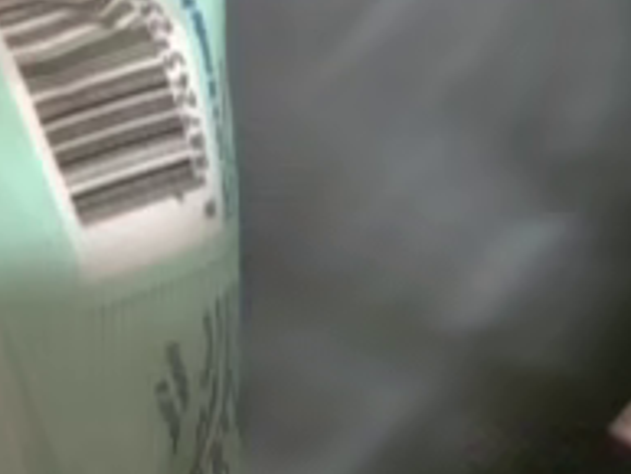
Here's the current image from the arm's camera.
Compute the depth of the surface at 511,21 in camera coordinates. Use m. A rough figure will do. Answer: roughly 0.16 m
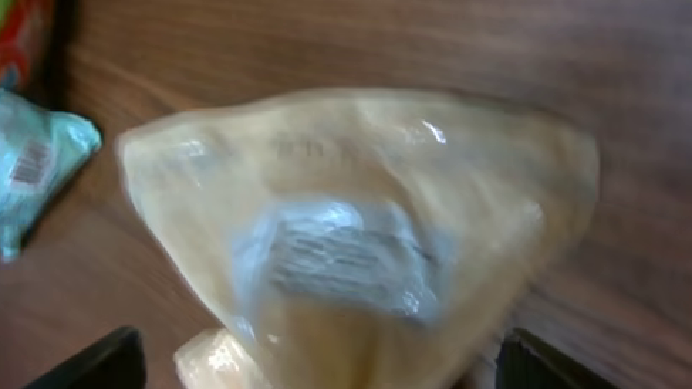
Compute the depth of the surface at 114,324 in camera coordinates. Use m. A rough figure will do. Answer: roughly 0.25 m
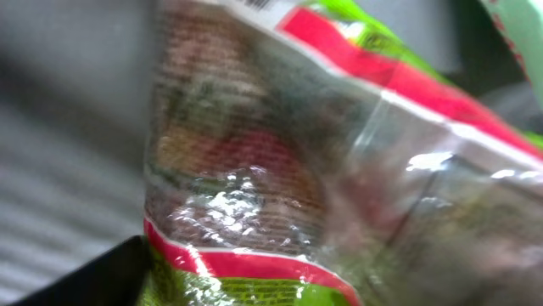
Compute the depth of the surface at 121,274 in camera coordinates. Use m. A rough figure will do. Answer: roughly 0.08 m
